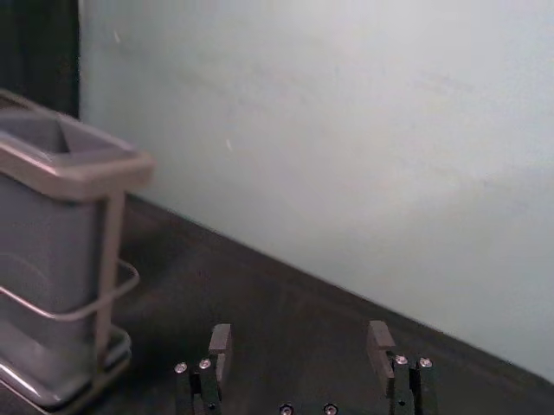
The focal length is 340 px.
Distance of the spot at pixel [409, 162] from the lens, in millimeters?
Around 640 mm.

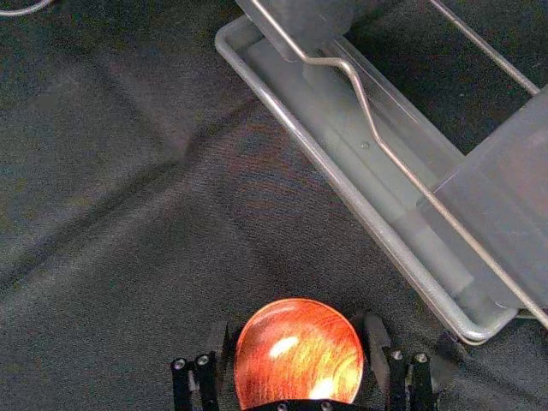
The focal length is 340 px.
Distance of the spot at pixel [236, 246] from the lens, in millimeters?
Around 198 mm.

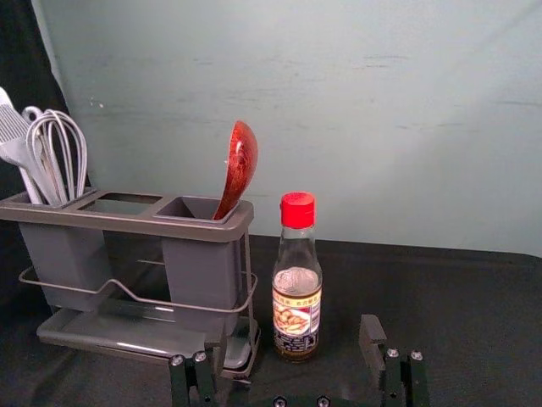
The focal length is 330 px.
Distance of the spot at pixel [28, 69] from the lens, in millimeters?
Around 775 mm.

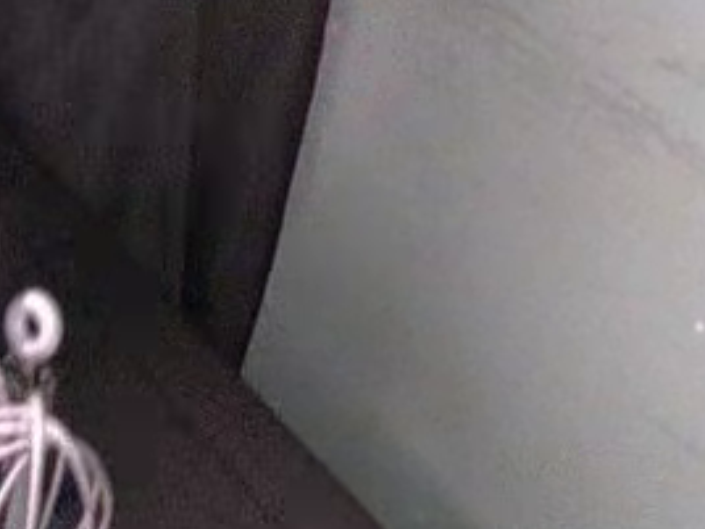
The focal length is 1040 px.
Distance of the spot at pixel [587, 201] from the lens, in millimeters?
Around 776 mm.

